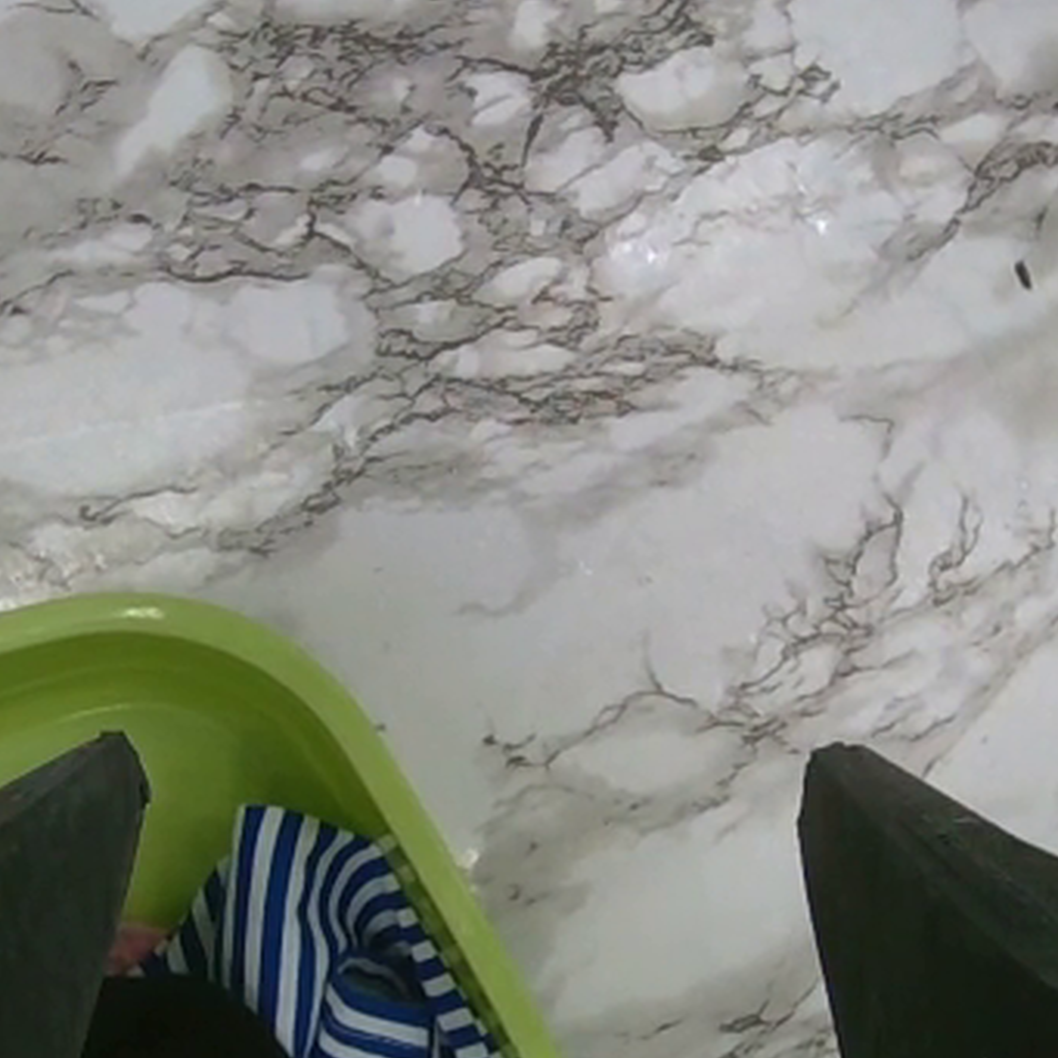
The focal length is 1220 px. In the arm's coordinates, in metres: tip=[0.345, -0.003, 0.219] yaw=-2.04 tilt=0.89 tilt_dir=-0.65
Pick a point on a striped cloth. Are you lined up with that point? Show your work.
Striped cloth: pixel (308, 929)
Where the gripper would land if lowered vertically: (354, 689)
Gap right in the image: about -0.014 m
Gap up in the image: about -0.058 m
Image right, in the arm's axes = (cos(yaw), sin(yaw)) = (cos(-2.04), sin(-2.04)) = (-0.452, -0.892)
Image up, in the arm's axes = (-sin(yaw), cos(yaw)) = (0.892, -0.452)
Move = gap right * image right + gap up * image up = -0.014 * (-0.452, -0.892) + (-0.058) * (0.892, -0.452) = (-0.045, 0.039) m
New position = tip + move = (0.345, -0.003) + (-0.045, 0.039) = (0.300, 0.036) m
Length of the move = sqrt((-0.045)^2 + 0.039^2) = 0.060 m
Lined up (within 0.02 m)? 0.060 >= 0.02, so no
